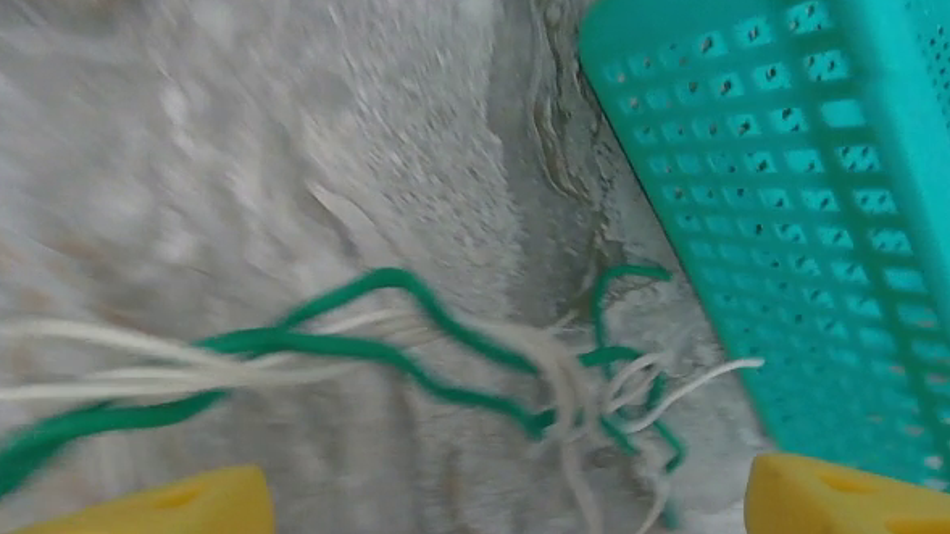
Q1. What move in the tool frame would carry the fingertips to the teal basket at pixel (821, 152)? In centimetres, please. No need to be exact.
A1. It's 7 centimetres right, 3 centimetres up and 6 centimetres forward in the gripper's frame.

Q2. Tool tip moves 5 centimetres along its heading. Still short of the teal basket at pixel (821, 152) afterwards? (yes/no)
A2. Yes.

